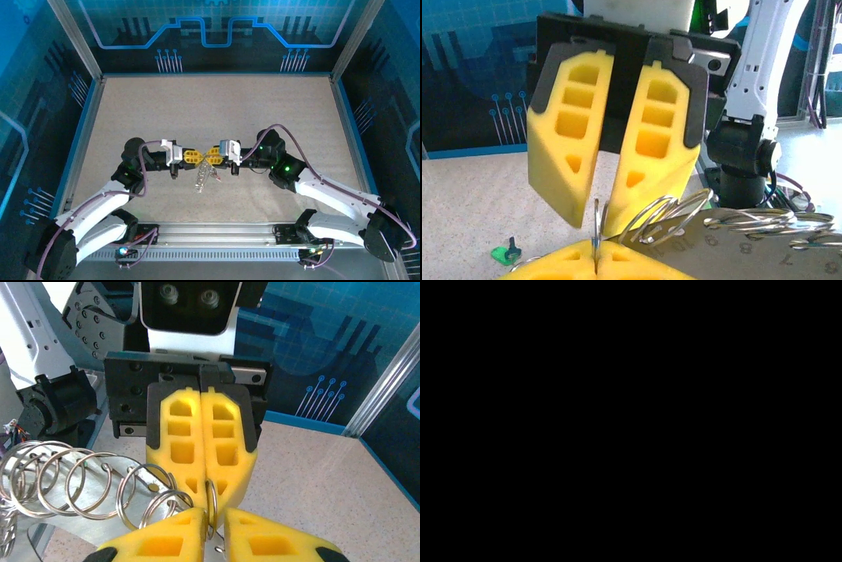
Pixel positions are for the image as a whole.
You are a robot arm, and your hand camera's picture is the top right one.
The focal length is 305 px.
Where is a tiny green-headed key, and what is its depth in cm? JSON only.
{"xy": [503, 253], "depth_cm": 45.0}
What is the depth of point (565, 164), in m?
0.095
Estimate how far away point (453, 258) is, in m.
0.459
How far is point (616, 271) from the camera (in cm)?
7.2
